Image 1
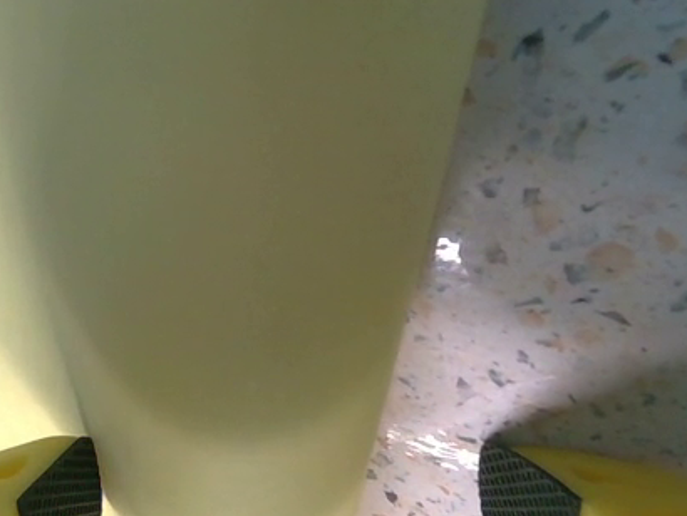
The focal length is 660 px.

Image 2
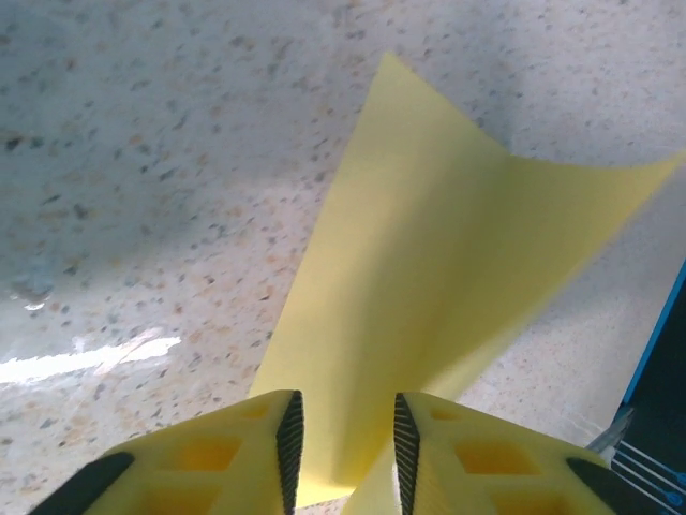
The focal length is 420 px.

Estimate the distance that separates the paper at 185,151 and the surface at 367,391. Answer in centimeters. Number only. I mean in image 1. 4.1
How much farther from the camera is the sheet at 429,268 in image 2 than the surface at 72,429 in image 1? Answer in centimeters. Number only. 7.9
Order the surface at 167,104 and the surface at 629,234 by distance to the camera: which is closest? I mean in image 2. surface at 167,104
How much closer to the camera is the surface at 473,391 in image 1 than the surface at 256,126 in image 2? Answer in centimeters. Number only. 3.0
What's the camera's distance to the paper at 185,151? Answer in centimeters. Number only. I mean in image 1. 7.7
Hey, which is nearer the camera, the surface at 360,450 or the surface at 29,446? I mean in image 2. surface at 29,446
